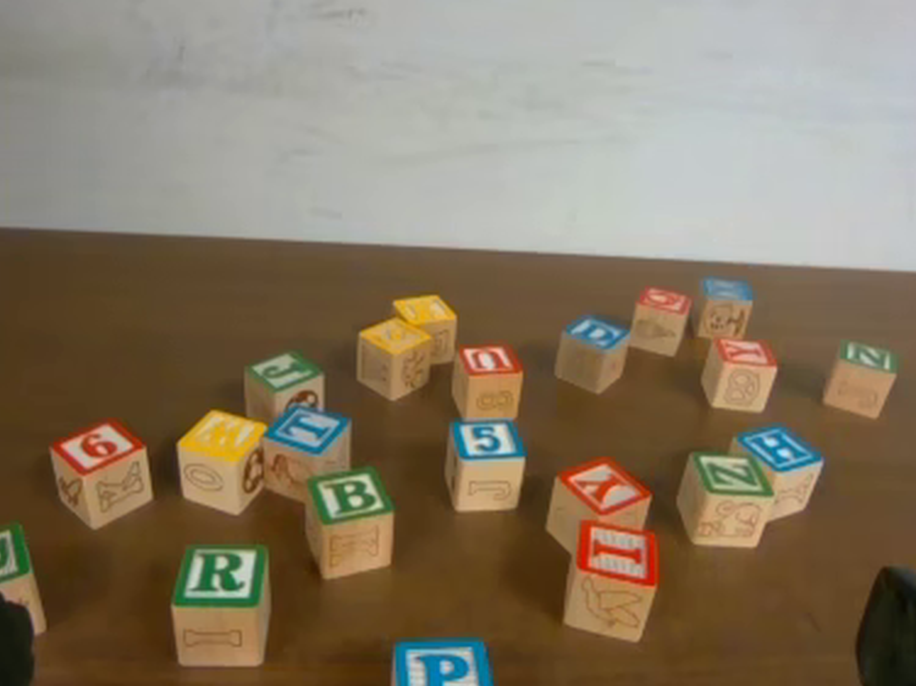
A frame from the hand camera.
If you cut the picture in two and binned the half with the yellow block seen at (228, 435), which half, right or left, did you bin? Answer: left
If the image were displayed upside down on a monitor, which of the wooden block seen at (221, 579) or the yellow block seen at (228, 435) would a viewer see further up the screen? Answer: the wooden block
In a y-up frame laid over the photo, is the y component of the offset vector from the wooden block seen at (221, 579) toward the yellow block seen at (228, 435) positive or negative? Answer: positive
